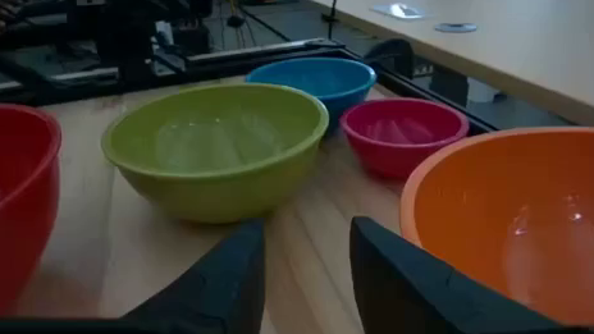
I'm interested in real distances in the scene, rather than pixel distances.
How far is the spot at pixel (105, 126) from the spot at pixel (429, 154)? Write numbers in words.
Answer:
Forty-three centimetres.
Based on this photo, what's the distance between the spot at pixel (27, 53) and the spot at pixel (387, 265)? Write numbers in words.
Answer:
One hundred twenty centimetres.
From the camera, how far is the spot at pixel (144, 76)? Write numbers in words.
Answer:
Sixty-eight centimetres.
